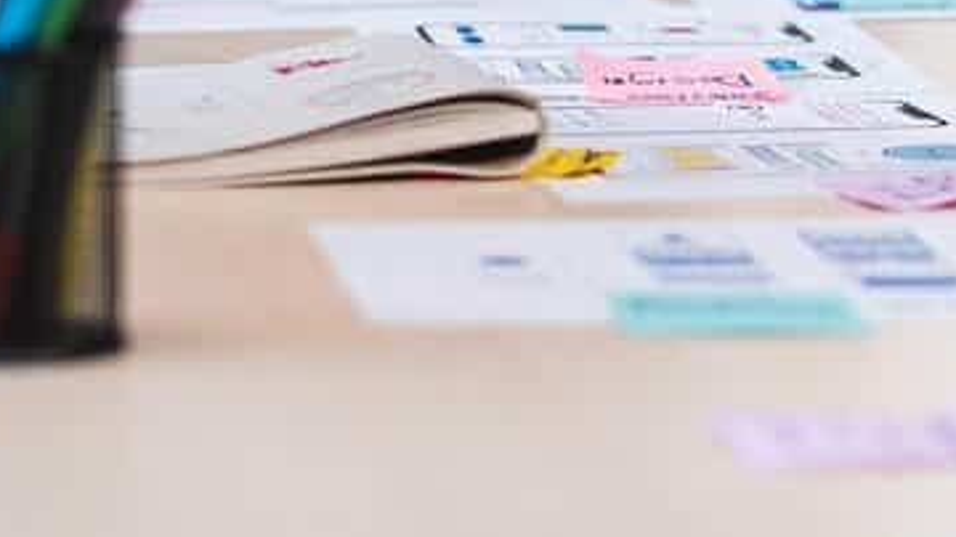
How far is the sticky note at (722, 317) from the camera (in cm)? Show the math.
Opposite edges: (611, 313), (860, 313)
Actual size ≈ 7.7 cm
Apparent size = 860 - 611 = 249 px
Focal length ≈ 5600 px
Distance = focal length · actual size / apparent size = 5600 · 7.7 / 249 = 173.2 cm
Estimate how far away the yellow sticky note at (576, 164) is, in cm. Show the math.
Opposite edges: (525, 164), (617, 164)
Actual size ≈ 3.2 cm
Apparent size = 617 - 525 = 92 px
Distance = focal length · actual size / apparent size = 5600 · 3.2 / 92 = 194.8 cm
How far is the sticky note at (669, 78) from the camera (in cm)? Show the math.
Opposite edges: (579, 78), (780, 81)
Actual size ≈ 7.7 cm
Apparent size = √((780 - 579)² + (81 - 78)²) = 201 px
Distance = focal length · actual size / apparent size = 5600 · 7.7 / 201 = 214.5 cm
